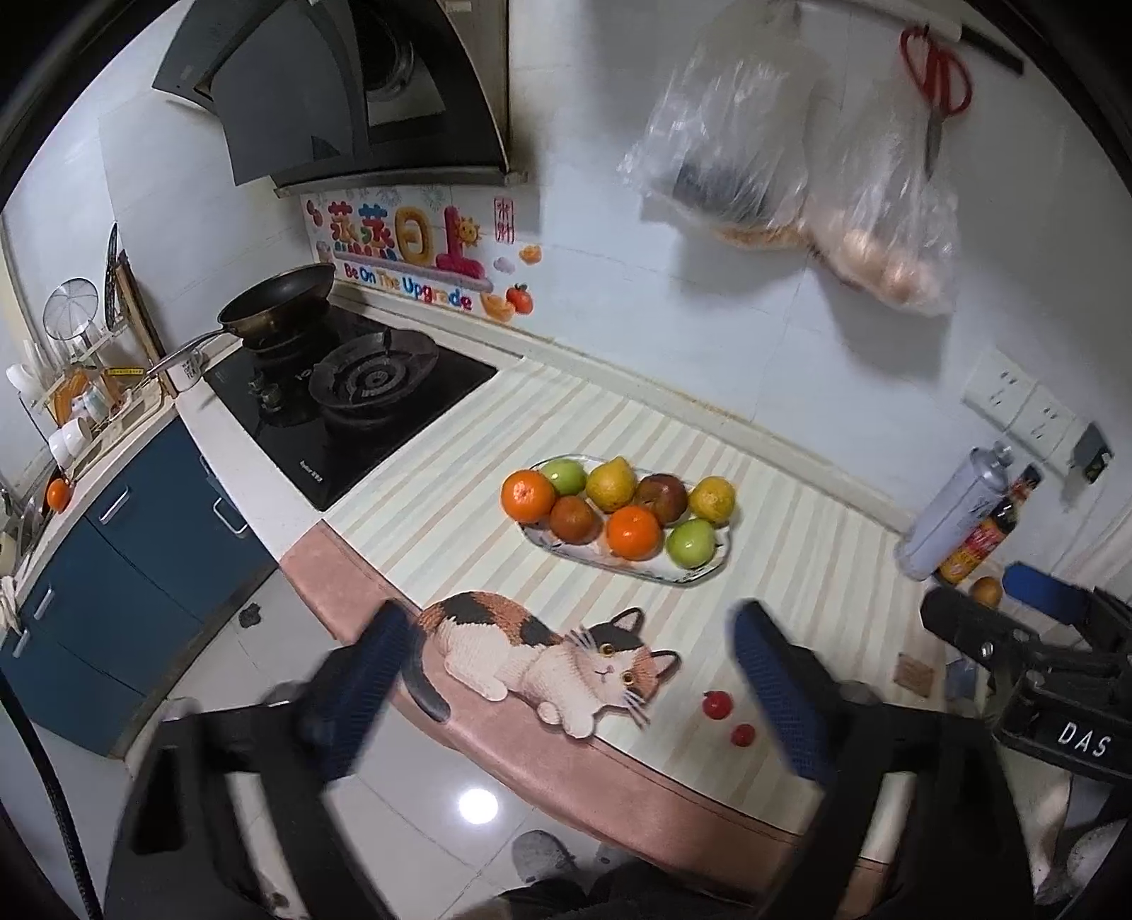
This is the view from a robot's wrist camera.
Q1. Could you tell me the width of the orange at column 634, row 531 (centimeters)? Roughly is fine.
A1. 6

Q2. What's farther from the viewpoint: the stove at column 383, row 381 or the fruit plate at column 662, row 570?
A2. stove

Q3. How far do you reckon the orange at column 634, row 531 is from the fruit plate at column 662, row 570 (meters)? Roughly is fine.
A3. 0.06

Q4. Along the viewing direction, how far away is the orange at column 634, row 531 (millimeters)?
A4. 486

